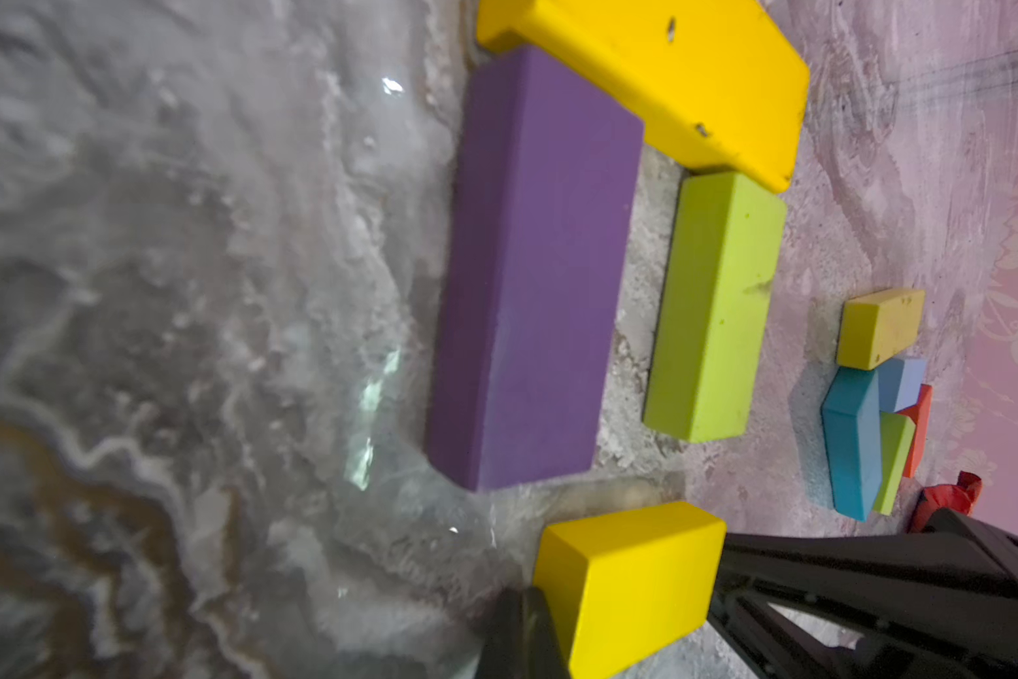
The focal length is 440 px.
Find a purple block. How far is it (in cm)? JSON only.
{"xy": [550, 138], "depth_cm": 6.4}
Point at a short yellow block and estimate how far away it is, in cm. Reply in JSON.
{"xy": [882, 314], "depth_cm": 20.0}
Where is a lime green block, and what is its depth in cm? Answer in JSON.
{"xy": [729, 216], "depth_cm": 10.1}
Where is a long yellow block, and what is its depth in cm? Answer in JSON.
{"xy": [677, 42], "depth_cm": 7.8}
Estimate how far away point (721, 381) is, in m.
0.110
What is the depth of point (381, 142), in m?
0.064
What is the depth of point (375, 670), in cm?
7.9
